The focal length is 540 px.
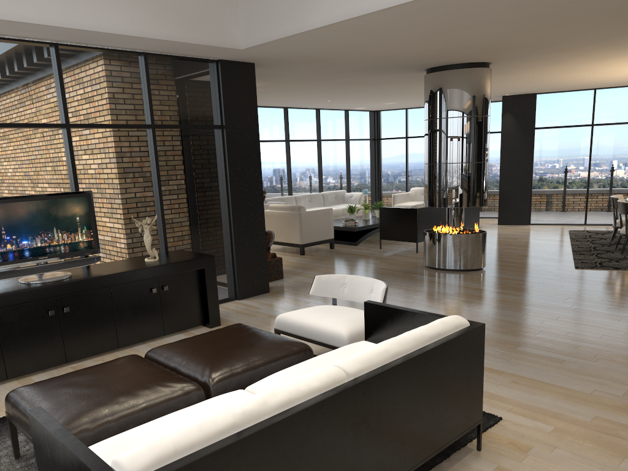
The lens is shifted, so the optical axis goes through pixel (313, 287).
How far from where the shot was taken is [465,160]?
7.21 metres

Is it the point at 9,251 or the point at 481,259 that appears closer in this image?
the point at 9,251

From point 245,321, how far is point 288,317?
1541 mm

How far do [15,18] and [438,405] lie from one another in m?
4.10

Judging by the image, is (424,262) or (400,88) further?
(400,88)

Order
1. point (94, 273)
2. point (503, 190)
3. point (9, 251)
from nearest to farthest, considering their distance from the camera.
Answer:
point (9, 251) < point (94, 273) < point (503, 190)

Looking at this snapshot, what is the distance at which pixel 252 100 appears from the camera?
631cm

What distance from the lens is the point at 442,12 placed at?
4.37 m

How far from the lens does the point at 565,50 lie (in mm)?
6368

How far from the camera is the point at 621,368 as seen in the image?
4.07m

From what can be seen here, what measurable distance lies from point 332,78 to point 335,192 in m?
5.13

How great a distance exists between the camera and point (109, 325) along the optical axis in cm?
484

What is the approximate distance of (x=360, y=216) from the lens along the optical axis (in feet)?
38.5

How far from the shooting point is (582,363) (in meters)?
4.19

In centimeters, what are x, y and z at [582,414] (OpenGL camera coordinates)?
(169, -80, -340)

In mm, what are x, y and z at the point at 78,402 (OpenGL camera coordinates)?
(-1204, -590, -2773)

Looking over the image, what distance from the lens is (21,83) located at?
4.71 m

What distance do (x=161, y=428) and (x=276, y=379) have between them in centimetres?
68

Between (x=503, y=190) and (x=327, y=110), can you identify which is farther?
(x=327, y=110)

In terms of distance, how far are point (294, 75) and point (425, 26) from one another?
2.89 metres

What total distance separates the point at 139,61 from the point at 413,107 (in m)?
9.33

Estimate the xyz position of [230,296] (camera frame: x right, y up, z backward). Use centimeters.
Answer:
(-102, -11, -659)

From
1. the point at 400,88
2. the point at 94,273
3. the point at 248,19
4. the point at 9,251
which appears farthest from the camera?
the point at 400,88
